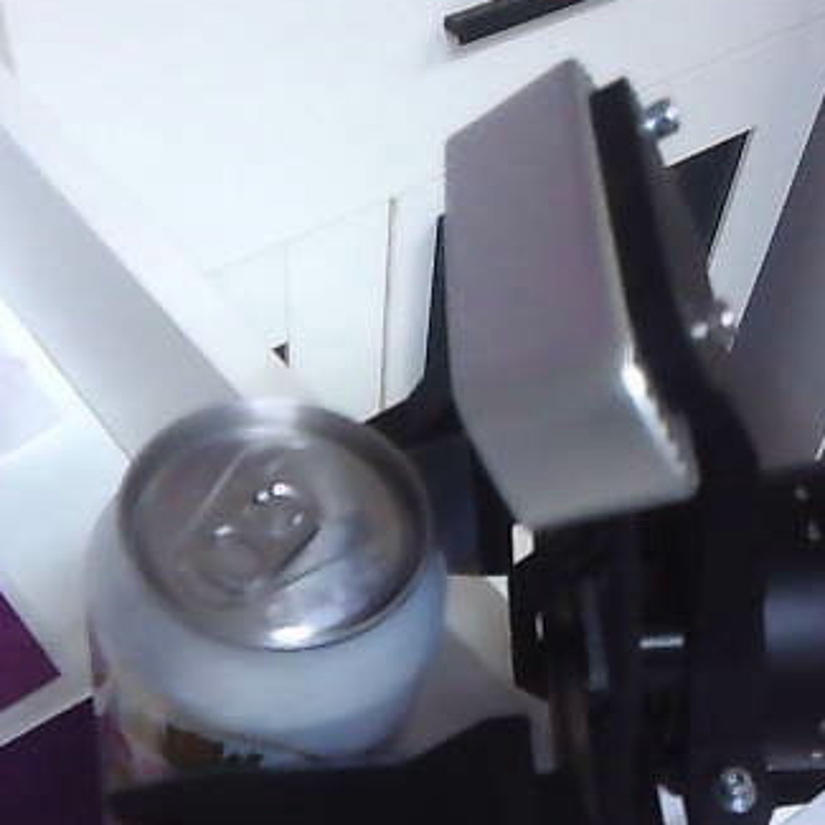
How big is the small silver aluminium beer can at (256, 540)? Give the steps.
Actual size ~ 6.4 cm
Endpoints: (240, 405), (284, 765)
Apparent size = sqrt((284 - 240)**2 + (765 - 405)**2) = 363 px
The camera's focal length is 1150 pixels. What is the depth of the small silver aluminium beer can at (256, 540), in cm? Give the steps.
Depth = focal length * actual size / apparent size = 1150 * 6.4 / 363 = 20.3 cm
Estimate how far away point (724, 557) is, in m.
0.17
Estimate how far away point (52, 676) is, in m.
0.39
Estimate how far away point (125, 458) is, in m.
0.45
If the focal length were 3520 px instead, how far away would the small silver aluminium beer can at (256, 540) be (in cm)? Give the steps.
Depth = focal length * actual size / apparent size = 3520 * 6.4 / 363 = 62.1 cm
